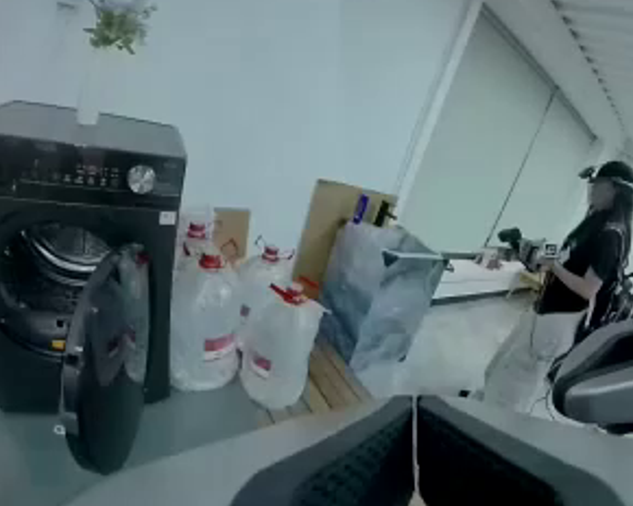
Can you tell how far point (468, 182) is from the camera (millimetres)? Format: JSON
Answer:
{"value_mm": 2686}
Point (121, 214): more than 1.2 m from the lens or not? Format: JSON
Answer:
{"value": false}
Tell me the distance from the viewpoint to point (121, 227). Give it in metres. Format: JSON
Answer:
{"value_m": 0.832}
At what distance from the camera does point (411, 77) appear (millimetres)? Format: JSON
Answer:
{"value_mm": 1834}
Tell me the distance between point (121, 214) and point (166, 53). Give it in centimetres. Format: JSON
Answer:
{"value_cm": 87.9}
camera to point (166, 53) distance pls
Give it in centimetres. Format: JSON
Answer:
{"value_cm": 128.1}
